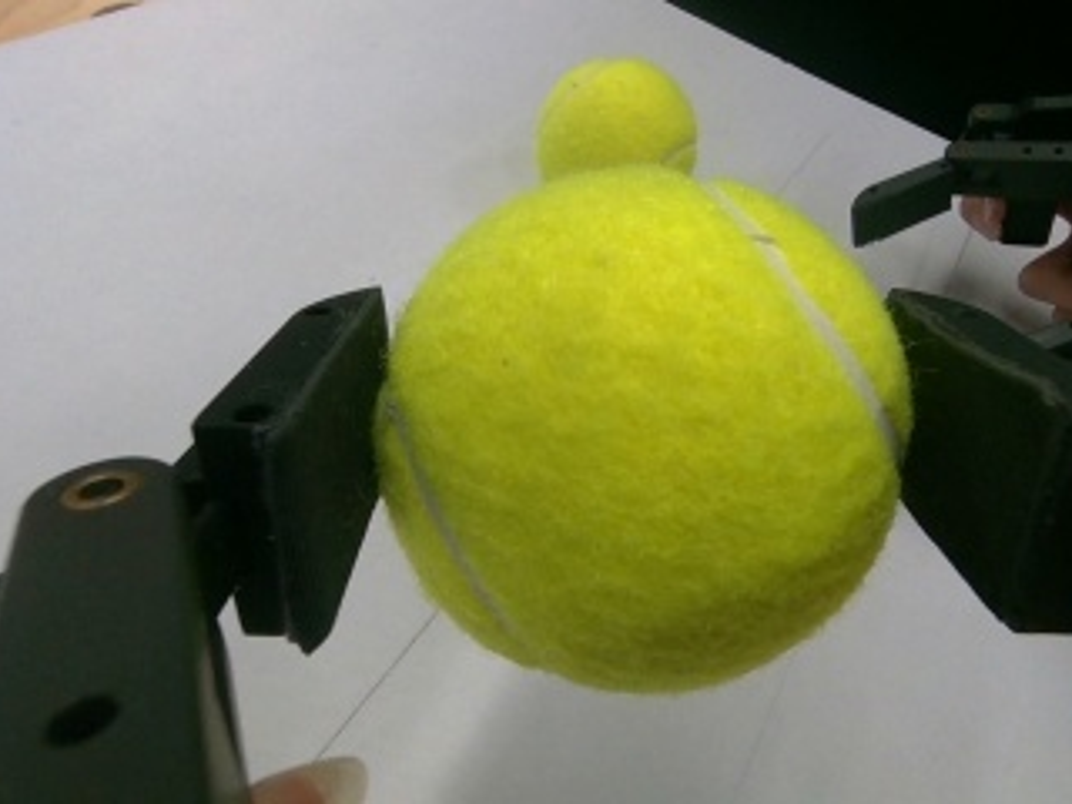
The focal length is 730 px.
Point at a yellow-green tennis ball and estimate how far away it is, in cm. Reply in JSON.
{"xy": [618, 112], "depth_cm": 26.9}
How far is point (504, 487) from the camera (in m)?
0.079
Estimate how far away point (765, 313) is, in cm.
7.7
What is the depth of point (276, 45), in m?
0.352
